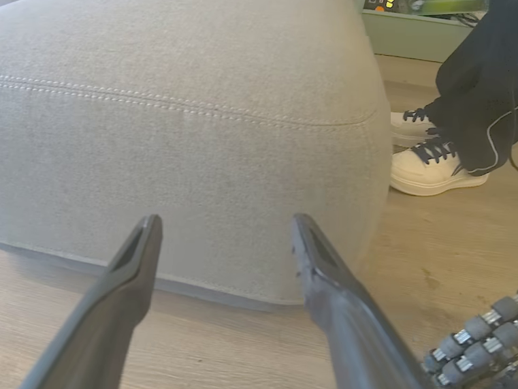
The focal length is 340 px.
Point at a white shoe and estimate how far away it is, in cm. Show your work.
Position in the image: (430, 172)
Edge pixels: (430, 139), (441, 192)
Apparent span = √((441 − 430)² + (192 − 139)²) = 54 px
Actual span ≈ 12.4 cm
Distance from the camera = focal length × actual span / apparent span = 340 × 12.4 / 54 = 78.1 cm
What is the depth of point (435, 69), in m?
1.398
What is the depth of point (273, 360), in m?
0.458
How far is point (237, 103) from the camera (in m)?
0.290
